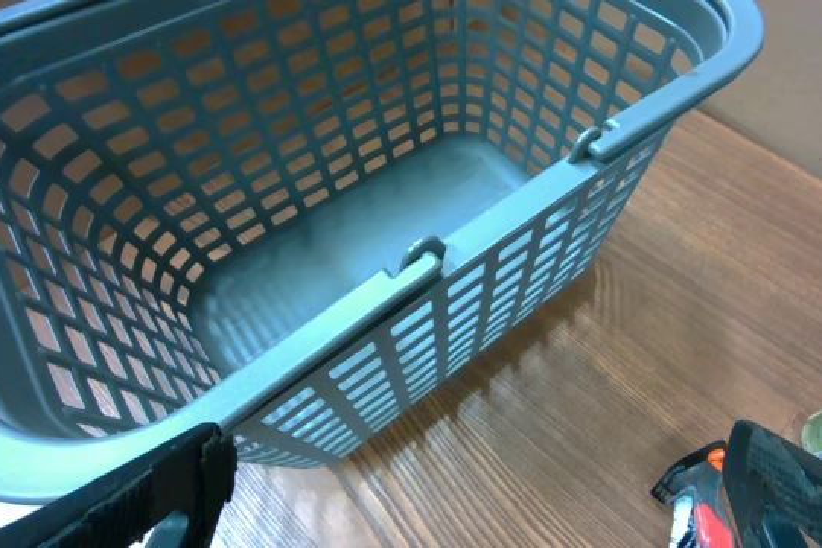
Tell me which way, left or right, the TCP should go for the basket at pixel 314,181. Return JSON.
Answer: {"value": "left"}
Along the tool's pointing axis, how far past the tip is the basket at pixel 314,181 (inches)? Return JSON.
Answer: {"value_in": 16.1}
